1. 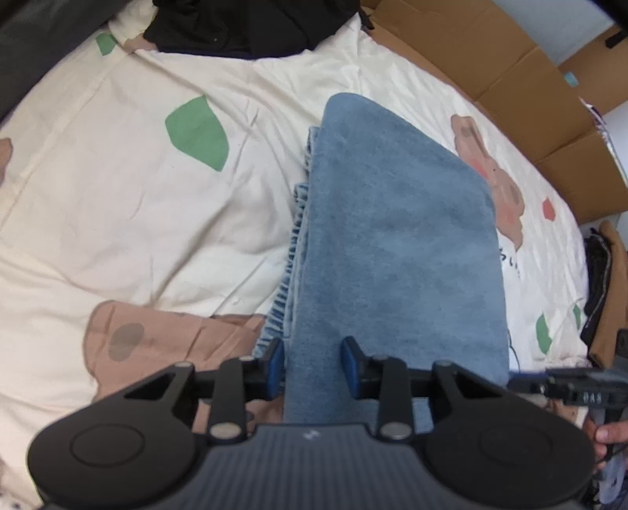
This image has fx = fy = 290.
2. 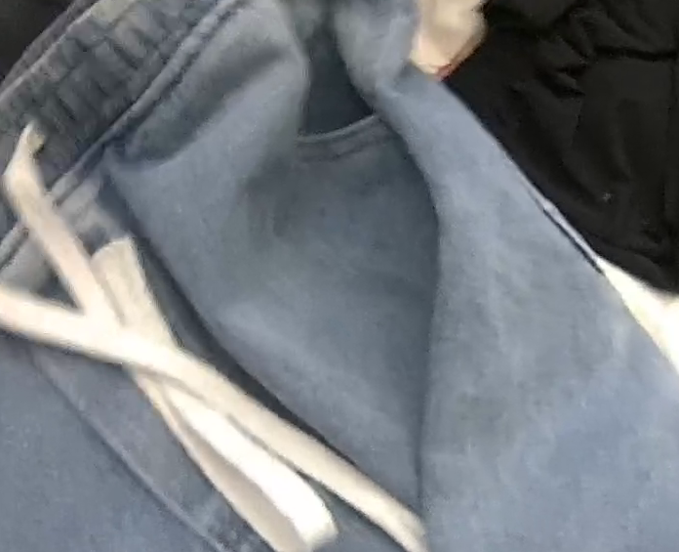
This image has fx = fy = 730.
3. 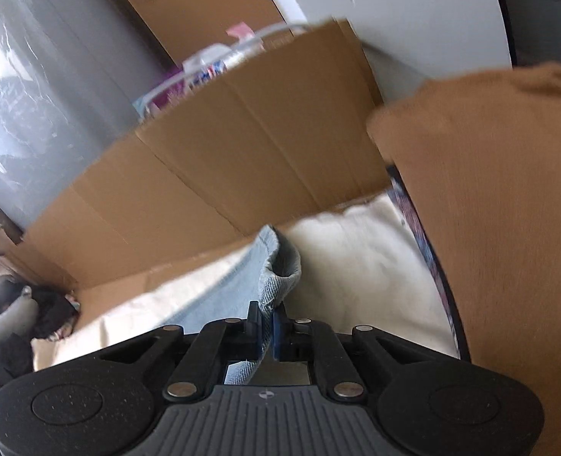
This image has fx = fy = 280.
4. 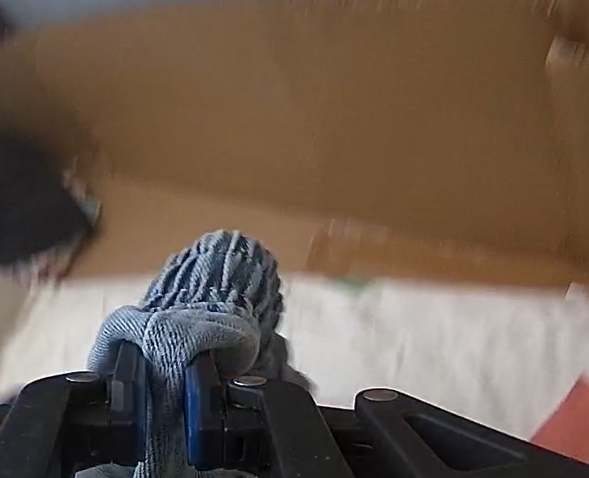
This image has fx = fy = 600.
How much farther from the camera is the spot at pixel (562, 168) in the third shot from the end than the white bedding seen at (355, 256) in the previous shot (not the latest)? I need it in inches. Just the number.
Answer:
2.6
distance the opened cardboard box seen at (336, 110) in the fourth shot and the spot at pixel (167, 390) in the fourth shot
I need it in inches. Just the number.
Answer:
14.0
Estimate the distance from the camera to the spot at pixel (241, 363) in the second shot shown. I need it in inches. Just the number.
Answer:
9.1
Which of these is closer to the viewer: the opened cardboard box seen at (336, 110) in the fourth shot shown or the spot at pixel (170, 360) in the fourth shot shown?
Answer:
spot at pixel (170, 360) in the fourth shot shown
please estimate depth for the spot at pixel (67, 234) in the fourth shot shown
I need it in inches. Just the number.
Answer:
25.1
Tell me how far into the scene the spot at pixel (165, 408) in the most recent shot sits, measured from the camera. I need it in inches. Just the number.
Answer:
4.2
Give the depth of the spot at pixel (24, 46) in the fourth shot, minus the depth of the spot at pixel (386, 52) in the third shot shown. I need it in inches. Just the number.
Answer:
12.6
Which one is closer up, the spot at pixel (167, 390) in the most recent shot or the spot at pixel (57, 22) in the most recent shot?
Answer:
spot at pixel (167, 390) in the most recent shot
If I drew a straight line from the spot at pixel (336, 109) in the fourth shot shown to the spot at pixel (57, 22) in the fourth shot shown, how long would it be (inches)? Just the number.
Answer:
12.0
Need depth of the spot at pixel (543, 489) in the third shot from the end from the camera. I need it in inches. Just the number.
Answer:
8.5
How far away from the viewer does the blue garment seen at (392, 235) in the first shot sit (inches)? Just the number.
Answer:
7.3
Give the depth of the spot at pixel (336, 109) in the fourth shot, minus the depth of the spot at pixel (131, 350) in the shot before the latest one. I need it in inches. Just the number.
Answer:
14.5
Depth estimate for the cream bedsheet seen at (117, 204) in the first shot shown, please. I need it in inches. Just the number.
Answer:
6.7
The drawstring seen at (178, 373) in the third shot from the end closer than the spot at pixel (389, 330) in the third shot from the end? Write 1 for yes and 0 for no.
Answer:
1
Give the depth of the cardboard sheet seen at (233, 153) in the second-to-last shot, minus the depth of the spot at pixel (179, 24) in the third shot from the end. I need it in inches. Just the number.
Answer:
2.3
